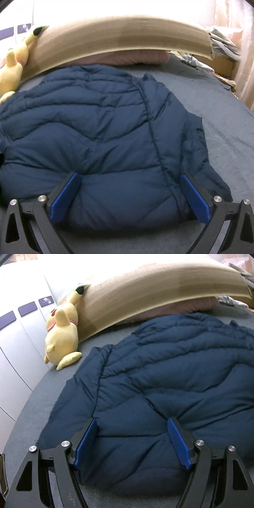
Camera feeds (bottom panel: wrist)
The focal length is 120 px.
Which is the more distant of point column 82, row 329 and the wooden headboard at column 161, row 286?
point column 82, row 329
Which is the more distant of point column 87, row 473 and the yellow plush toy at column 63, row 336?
yellow plush toy at column 63, row 336
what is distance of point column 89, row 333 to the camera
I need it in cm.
57
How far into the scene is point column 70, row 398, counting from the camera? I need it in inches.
7
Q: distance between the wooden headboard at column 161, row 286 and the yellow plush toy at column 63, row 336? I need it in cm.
45
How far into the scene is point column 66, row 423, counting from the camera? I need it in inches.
5
